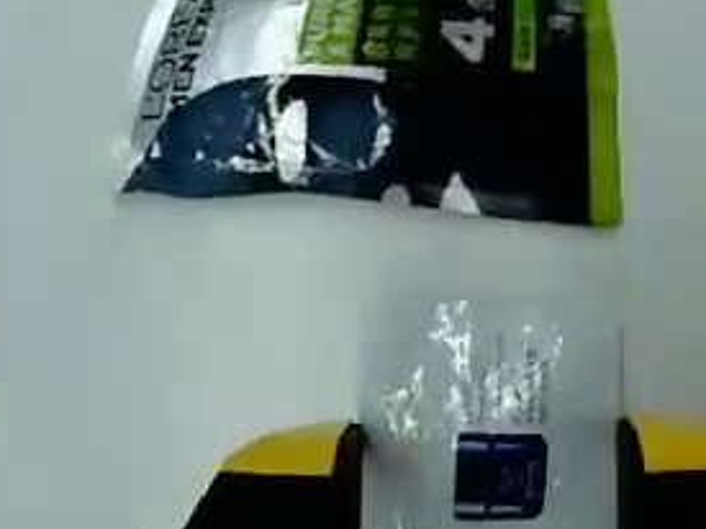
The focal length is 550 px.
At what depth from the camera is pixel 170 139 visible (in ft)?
0.528

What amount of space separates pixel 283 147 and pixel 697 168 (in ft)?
0.395

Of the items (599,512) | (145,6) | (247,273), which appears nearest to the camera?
(599,512)

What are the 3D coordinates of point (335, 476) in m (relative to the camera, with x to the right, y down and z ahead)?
(-0.005, 0.039, 0.095)

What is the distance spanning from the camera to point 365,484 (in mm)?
136

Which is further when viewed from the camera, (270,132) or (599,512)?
(270,132)

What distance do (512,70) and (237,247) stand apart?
94 millimetres

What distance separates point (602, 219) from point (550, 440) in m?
0.061

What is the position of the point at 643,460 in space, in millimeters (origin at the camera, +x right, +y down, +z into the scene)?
(50, 38, 84)

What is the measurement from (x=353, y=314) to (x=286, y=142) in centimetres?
5.2

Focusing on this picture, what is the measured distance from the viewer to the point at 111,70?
0.572ft

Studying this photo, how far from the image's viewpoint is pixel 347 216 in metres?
0.148

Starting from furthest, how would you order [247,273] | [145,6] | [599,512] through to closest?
[145,6]
[247,273]
[599,512]

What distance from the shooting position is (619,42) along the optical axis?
143mm

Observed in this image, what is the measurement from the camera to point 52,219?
0.552 feet

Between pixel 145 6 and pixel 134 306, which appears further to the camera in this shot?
pixel 145 6

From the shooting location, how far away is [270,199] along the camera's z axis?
6.04 inches

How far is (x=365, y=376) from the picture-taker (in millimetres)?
141

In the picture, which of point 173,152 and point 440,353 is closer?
point 440,353

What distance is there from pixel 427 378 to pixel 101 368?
100 mm

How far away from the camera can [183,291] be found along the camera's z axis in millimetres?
154

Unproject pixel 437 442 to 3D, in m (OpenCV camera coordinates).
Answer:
(0.020, 0.046, 0.134)
